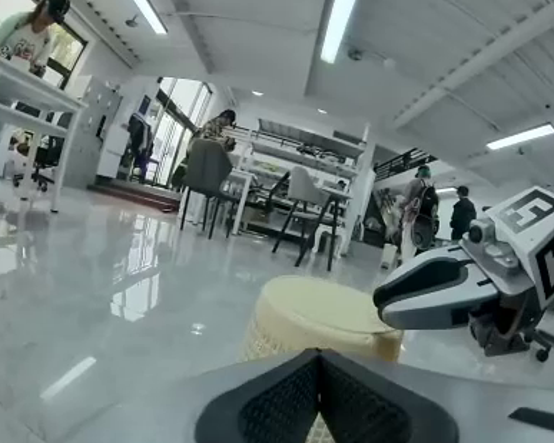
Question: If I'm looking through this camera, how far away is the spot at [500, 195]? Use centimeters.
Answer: approx. 358.1 centimeters

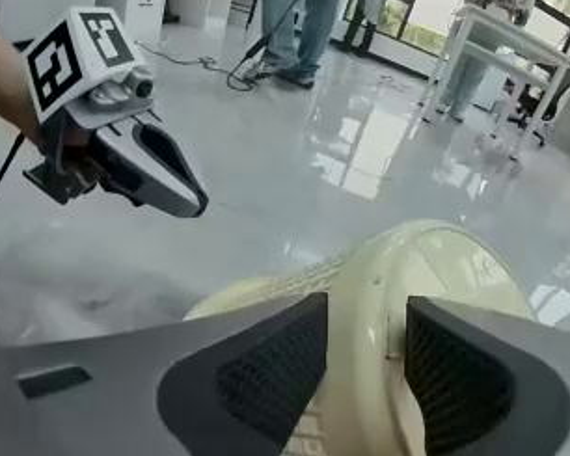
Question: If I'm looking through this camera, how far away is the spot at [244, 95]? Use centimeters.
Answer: approx. 113.3 centimeters

